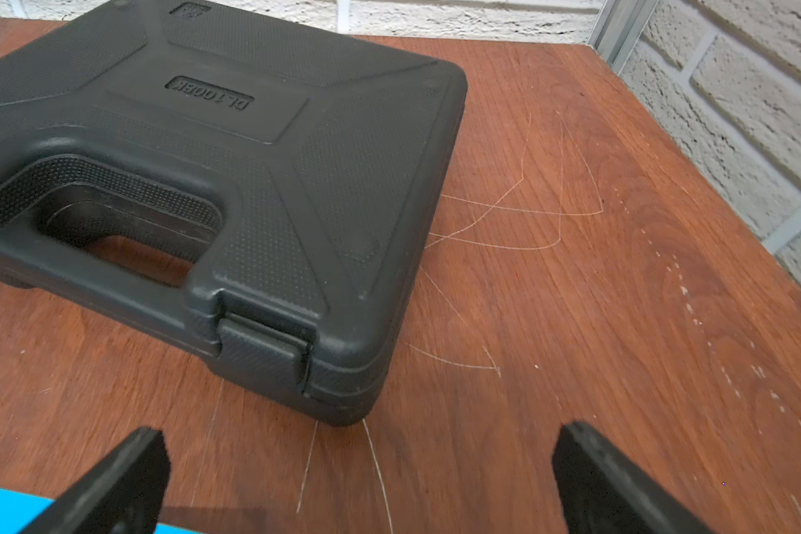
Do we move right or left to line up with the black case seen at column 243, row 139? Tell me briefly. Easy: left.
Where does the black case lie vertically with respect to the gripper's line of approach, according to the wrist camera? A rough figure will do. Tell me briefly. Offset is 4 centimeters up.
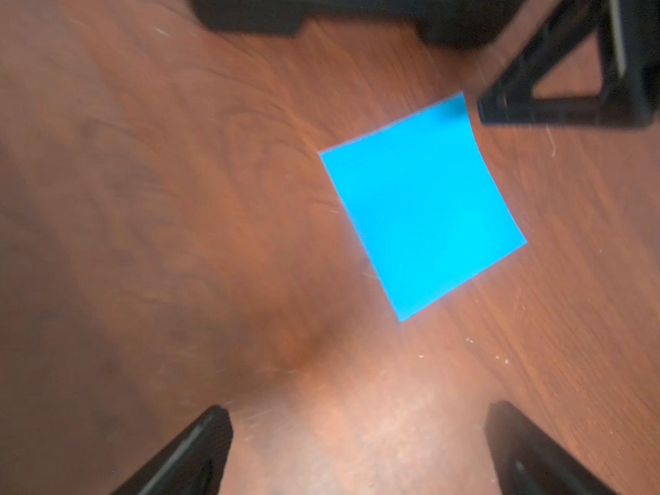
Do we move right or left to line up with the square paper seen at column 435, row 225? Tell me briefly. Easy: right.
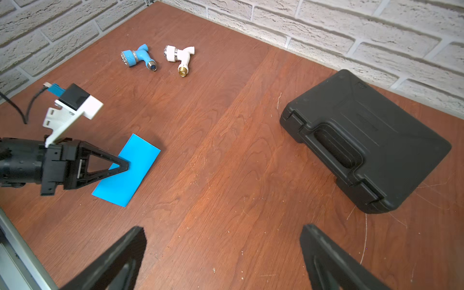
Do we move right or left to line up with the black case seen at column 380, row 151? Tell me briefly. Easy: right.
